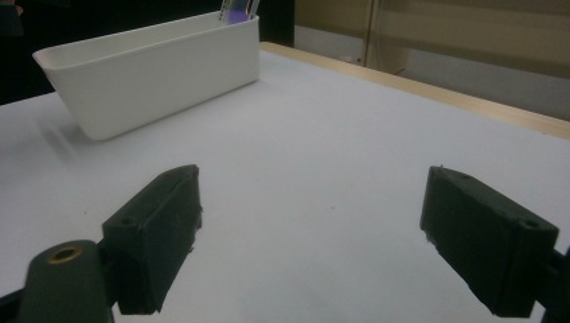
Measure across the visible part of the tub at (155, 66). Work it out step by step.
Physical size: about 25.2 cm
Edges: (60, 98), (258, 44)
Apparent size = sqrt((258 - 60)^2 + (98 - 44)^2) = 205 px
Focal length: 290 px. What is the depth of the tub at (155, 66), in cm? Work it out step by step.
Depth = focal length * physical size / apparent size = 290 * 25.2 / 205 = 35.6 cm
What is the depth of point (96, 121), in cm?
32.7
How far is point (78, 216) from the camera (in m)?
0.255
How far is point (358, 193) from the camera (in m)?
0.263
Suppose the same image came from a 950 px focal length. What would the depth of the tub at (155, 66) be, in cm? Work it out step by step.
Depth = focal length * physical size / apparent size = 950 * 25.2 / 205 = 116.8 cm
